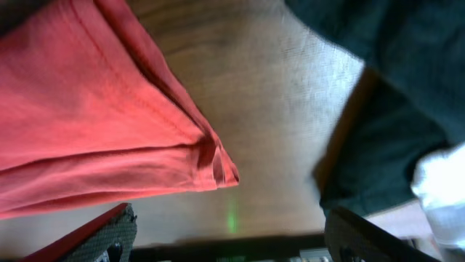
**Horizontally speaking, does the black garment located at <404, 35> need to move left or right to be in the middle of the image?**
Left.

**If the goal is clearance from the red cloth located at <109, 137>, is the correct sideways move for the gripper right or left?**
Right.

**In the image, does the black garment located at <404, 35> appear up or down from the red cloth located at <109, 137>?**
Up.

**Would getting the red cloth located at <109, 137> to the black garment located at <404, 35> involve moving it closer to the camera or farther from the camera?**
Closer.

